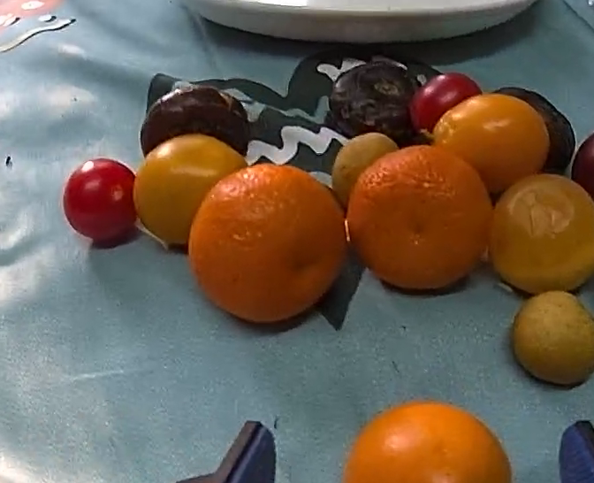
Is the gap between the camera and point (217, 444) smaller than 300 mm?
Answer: yep
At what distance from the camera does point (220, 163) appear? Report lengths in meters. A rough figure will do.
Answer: 0.17 m
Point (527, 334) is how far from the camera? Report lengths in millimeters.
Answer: 139 mm
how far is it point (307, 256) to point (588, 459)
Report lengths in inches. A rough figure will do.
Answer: 4 in
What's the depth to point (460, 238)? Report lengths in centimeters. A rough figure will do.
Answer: 15 cm
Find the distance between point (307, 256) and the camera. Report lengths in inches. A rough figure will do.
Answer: 6 in
